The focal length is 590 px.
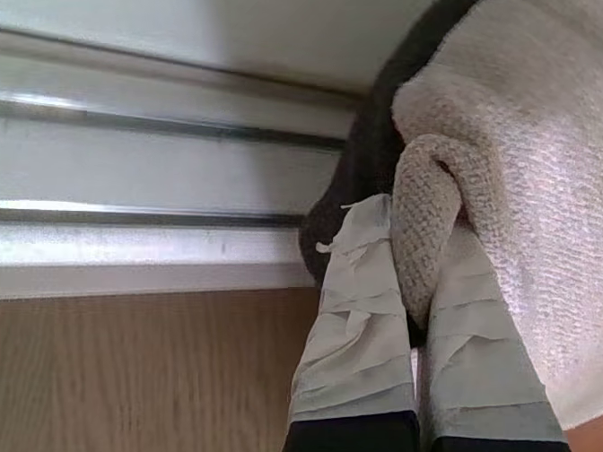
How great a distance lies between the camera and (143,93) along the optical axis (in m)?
0.327

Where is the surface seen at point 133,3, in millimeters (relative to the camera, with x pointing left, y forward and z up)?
(88, 320, 118)

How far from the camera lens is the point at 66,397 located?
1.217 feet

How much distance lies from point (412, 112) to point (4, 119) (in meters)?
0.227

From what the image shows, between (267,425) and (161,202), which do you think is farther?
(267,425)

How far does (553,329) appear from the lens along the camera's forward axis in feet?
0.544

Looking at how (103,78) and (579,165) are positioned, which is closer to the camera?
(579,165)

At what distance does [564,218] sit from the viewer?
0.521 feet

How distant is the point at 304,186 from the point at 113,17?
14.4 centimetres

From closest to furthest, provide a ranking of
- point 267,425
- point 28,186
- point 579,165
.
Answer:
point 579,165, point 28,186, point 267,425

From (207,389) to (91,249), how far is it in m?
0.154

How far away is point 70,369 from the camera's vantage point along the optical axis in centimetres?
37.2

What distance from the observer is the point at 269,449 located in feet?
1.455

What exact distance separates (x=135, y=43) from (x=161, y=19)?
0.021 meters

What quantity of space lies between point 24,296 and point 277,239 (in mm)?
153

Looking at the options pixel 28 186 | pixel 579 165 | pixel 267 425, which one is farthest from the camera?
pixel 267 425

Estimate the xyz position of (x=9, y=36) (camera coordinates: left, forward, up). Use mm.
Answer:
(139, 292, 90)

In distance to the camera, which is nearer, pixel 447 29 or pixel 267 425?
pixel 447 29

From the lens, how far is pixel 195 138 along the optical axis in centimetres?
34.3

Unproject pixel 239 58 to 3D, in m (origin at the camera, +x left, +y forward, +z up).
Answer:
(0.036, 0.351, 0.098)

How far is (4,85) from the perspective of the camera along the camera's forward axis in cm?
29.2

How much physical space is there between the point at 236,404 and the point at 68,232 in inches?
7.48

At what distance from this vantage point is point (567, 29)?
16.7 centimetres
